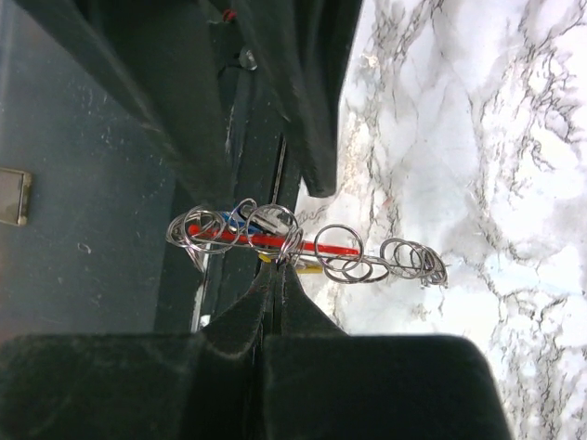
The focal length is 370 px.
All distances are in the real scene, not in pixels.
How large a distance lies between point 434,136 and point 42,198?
0.529m

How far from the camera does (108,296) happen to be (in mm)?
472

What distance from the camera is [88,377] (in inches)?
1.25

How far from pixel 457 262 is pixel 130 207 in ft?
1.252

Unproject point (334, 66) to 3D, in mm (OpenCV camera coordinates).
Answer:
(12, -45, 106)

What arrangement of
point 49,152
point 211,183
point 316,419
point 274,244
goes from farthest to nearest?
point 49,152 > point 274,244 > point 211,183 > point 316,419

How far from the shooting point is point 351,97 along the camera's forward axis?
14.16 inches

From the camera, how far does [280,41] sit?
0.081m

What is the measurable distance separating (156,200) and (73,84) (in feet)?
0.720

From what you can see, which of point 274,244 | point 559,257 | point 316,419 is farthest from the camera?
point 559,257

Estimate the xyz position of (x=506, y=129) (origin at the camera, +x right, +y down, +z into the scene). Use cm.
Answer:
(18.3, -7.8, 31.0)

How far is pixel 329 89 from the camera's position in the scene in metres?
0.105

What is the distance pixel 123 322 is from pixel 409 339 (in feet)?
1.638

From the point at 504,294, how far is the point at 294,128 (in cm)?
29.3

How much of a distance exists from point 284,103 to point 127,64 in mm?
41

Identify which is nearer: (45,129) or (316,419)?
(316,419)

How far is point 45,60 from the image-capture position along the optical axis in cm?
52.4

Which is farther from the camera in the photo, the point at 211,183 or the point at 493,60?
the point at 493,60

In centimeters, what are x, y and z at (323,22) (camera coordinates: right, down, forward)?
(0.8, -4.9, 9.0)

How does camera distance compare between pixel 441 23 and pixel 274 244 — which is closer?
pixel 274 244

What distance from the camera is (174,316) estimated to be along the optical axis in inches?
17.04

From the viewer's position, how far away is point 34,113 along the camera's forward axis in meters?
0.531

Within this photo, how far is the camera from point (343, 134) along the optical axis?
1.189ft
